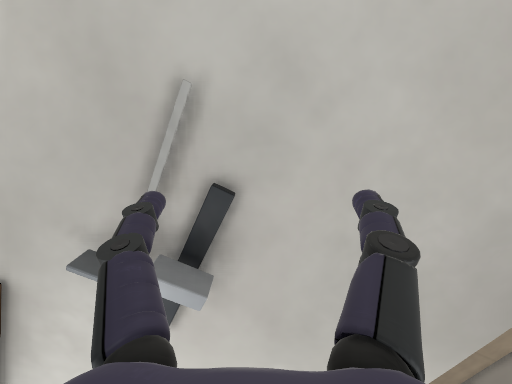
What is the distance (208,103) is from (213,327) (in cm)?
29.6

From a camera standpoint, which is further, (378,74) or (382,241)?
(378,74)

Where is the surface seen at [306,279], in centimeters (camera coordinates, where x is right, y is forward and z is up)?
(6.4, 24.0, -11.0)

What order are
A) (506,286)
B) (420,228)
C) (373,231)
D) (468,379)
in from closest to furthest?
(373,231) → (420,228) → (506,286) → (468,379)

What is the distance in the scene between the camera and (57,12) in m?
0.152

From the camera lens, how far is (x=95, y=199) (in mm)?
210

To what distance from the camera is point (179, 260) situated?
22.2 centimetres

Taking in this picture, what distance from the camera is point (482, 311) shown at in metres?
0.251

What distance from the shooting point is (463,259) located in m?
0.223

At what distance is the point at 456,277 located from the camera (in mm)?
233

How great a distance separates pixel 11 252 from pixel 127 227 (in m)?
0.288

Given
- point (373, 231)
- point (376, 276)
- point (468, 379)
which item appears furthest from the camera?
point (468, 379)

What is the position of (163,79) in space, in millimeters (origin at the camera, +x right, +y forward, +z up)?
(-81, 167, 98)

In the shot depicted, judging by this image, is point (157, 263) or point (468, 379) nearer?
point (157, 263)

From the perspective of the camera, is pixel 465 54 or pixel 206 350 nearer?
pixel 465 54

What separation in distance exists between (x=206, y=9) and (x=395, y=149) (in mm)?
202

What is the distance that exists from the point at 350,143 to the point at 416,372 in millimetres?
170

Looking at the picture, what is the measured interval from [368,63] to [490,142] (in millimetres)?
139

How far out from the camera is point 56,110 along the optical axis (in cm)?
17.8

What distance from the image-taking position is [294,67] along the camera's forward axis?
161 mm

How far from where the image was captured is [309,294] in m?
0.249

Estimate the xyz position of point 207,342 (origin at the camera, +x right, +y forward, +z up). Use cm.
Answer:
(-7.3, 28.9, -22.8)

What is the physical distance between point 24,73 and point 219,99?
173 mm
